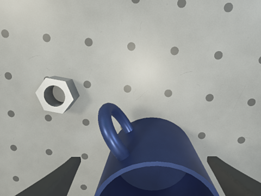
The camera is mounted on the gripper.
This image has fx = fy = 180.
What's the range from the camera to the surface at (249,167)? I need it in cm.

18.9 centimeters

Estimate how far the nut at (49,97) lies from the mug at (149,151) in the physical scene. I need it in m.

0.117 meters

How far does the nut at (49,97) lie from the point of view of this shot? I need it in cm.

17.9 centimeters

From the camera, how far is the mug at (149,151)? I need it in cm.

12.0 centimeters

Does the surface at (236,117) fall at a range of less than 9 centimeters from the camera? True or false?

False

